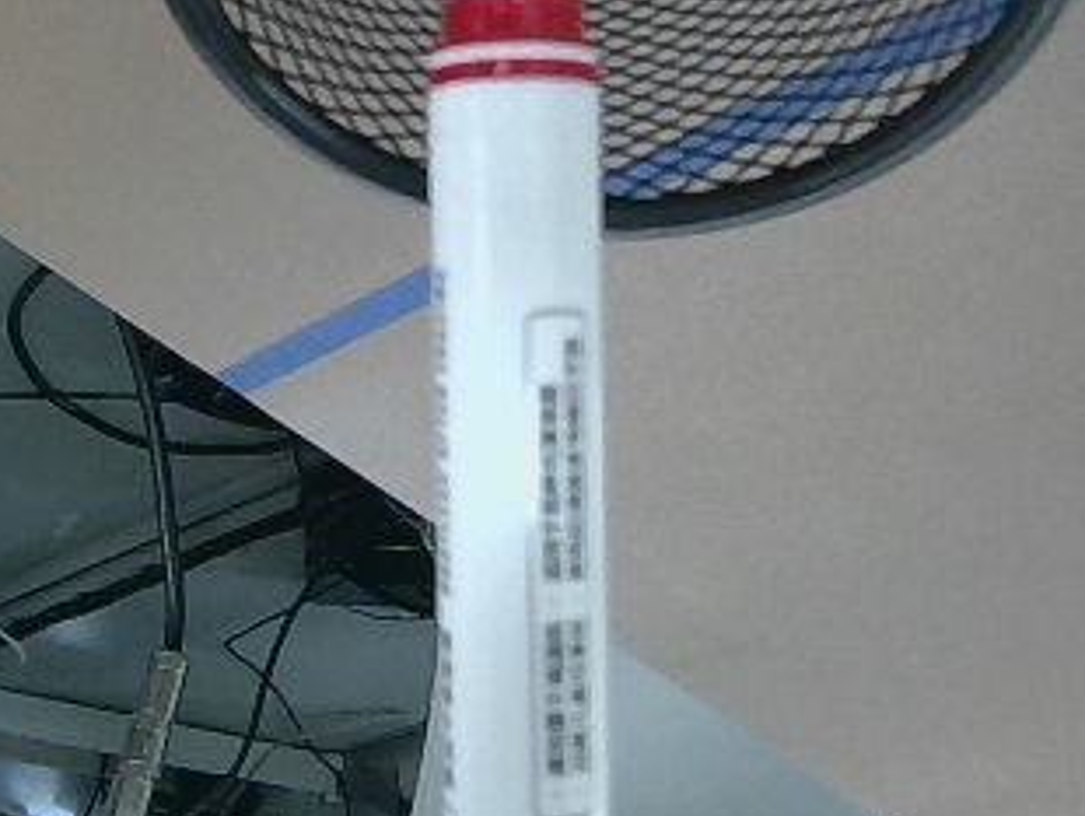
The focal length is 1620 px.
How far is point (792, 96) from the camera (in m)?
0.183
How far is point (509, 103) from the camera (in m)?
0.124
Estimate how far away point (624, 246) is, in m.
0.354
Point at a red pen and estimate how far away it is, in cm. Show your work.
Position in the image: (516, 555)
Edge pixels: (437, 553), (602, 550)
Size in the image = √((602 − 437)² + (553 − 550)²) = 165 px
True size ≈ 1.3 cm
Depth = focal length × true size ÷ size in the image = 1620 × 1.3 ÷ 165 = 12.8 cm
